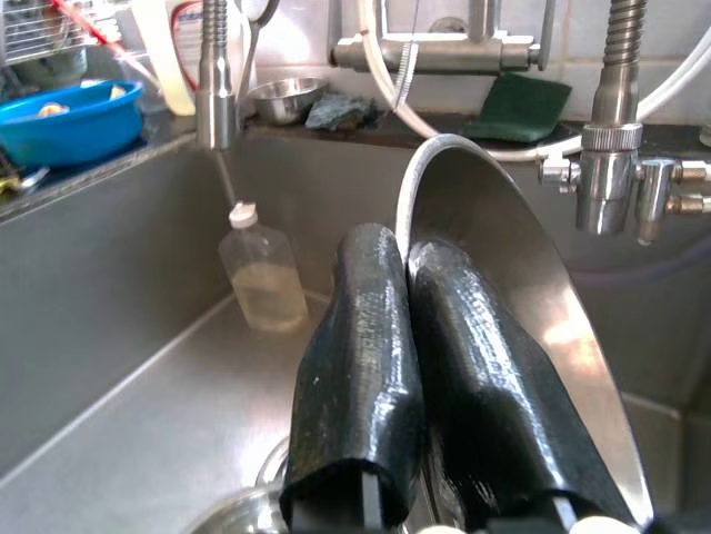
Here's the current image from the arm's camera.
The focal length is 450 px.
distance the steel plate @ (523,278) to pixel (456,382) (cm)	16.6
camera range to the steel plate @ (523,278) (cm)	21.3
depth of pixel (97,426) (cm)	46.4
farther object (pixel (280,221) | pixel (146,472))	pixel (280,221)
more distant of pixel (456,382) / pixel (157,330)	pixel (157,330)
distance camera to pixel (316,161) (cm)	46.0
